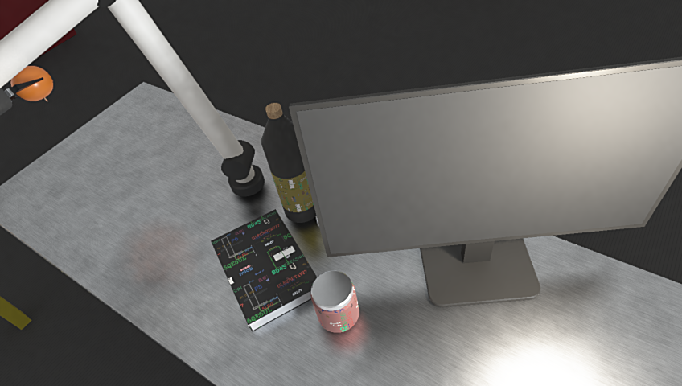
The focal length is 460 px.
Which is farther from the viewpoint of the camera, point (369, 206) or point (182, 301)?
point (182, 301)

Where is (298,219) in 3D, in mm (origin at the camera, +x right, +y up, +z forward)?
(-100, -64, 1083)

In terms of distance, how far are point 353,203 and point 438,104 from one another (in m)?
0.234

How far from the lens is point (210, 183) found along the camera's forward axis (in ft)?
3.983

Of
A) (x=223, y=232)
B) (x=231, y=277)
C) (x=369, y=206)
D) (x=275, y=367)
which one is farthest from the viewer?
(x=223, y=232)

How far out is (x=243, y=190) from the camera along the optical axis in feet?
3.757

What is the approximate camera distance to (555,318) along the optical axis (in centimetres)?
86.8

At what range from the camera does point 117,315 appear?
168.7 centimetres

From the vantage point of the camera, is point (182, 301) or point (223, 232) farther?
point (223, 232)

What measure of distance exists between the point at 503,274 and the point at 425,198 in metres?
0.285

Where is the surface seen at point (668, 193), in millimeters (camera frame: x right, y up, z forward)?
(1256, -2, 1754)

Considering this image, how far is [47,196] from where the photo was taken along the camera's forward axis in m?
1.256

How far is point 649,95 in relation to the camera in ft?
2.070

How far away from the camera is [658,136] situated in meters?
0.690

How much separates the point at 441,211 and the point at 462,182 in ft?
0.260

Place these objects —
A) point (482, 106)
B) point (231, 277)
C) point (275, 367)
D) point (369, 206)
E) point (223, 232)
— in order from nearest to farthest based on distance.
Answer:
point (482, 106) < point (369, 206) < point (275, 367) < point (231, 277) < point (223, 232)

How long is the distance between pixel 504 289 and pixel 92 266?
92.7 cm

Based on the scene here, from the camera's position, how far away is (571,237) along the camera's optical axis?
5.503 ft

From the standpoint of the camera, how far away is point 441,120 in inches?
25.62

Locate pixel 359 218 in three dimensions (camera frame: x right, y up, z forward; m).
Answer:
(0.032, -0.045, 0.813)

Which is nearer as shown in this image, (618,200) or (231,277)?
(618,200)

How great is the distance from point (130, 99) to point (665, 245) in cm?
190.8

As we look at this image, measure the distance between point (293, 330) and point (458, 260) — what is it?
0.368 meters
